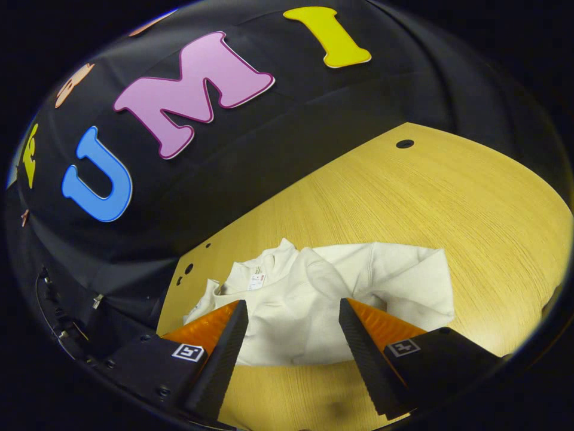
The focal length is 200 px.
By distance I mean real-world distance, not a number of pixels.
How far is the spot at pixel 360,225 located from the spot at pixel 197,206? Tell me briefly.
Looks like 17.3 in.
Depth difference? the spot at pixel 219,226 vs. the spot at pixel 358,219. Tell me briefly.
9.0 in farther.
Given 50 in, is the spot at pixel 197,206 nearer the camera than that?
yes
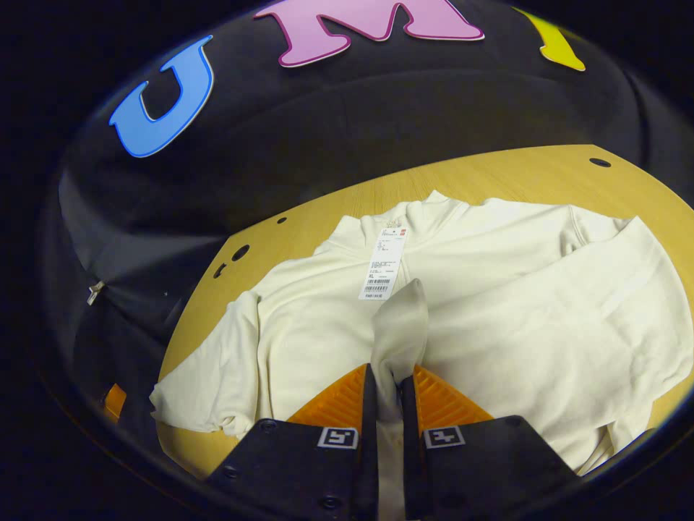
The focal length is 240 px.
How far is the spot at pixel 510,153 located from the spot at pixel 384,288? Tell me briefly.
Looks like 18.4 in.
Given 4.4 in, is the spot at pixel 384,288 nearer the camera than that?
no
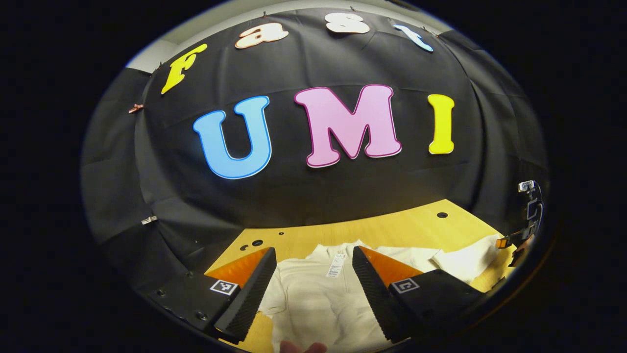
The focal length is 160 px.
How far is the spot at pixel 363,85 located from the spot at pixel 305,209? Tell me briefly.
Looks like 23.1 in.
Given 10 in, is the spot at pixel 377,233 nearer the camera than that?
no
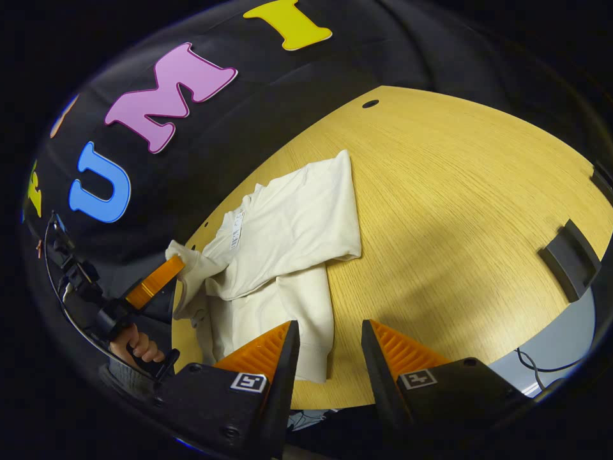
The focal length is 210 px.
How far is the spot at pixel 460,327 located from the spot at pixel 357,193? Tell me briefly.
Looks like 10.2 in.
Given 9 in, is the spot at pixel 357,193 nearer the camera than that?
no
